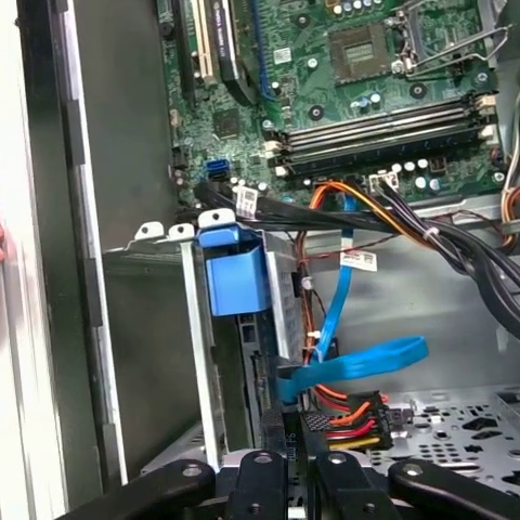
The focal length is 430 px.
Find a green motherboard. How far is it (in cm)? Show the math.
Pixel: (324, 64)
Edges: (169, 104), (489, 94)
Apparent size = sqrt((489 - 169)^2 + (104 - 94)^2) = 320 px
Actual size ≈ 24.6 cm
Depth = focal length * actual size / apparent size = 430 * 24.6 / 320 = 33.1 cm
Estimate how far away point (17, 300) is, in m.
0.41
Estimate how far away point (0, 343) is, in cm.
41.7
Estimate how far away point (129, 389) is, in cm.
23.5
